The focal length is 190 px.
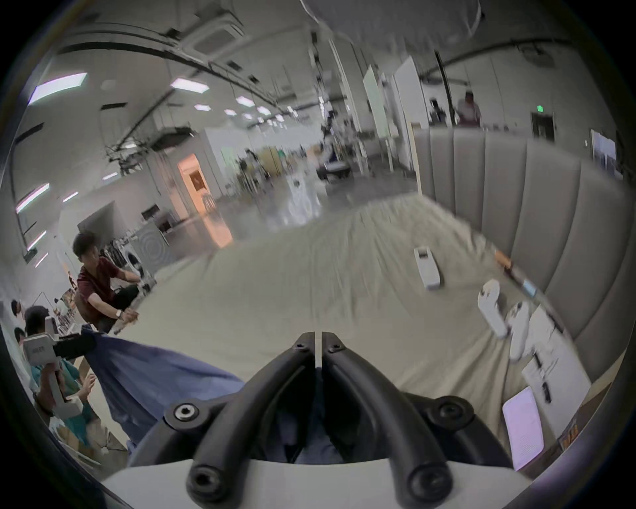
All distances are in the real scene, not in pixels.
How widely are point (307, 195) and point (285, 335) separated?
127.83 inches

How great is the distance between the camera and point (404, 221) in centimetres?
71.7

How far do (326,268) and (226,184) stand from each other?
275.43 inches

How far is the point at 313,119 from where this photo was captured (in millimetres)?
5741

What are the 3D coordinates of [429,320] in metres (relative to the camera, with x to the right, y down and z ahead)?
(0.249, 0.147, 0.358)

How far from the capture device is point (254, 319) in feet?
1.687

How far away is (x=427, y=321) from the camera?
1.171 feet

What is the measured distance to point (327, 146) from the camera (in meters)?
3.504

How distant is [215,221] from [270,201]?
158.2cm

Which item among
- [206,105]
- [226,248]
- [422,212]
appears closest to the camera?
[422,212]

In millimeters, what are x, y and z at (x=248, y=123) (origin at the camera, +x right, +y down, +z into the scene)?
(-2576, -4872, 5597)

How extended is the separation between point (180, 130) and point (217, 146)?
1.678m

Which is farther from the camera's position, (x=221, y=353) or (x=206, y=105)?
(x=206, y=105)

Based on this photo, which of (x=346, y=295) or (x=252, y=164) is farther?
(x=252, y=164)

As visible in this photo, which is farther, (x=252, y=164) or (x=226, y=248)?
(x=252, y=164)

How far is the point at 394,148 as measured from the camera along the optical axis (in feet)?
11.479

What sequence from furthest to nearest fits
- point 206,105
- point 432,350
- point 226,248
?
1. point 206,105
2. point 226,248
3. point 432,350

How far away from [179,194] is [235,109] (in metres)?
3.977

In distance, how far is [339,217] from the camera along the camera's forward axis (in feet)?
3.056

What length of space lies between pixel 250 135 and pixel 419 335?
7.664 metres

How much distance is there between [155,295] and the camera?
2.706 ft

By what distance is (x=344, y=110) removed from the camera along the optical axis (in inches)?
210.76

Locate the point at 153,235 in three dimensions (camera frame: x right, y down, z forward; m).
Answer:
(-2.445, -0.292, 2.089)
